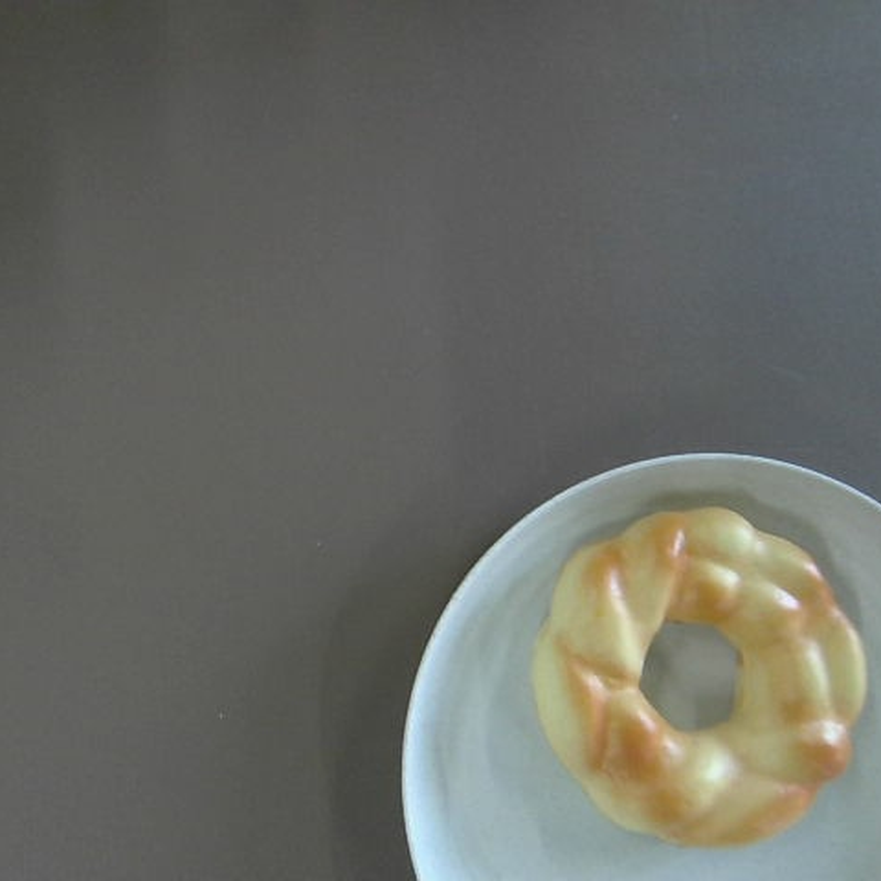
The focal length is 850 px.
**Question:** Can the hand, opened 9 in, get around the donut? (yes/no)
**Answer:** Yes

**Question:** How far apart, point to point, are the plate seen at column 494, row 808 and the donut seen at column 727, row 784? In inches, please. A rough figure will do.
**Answer:** 3

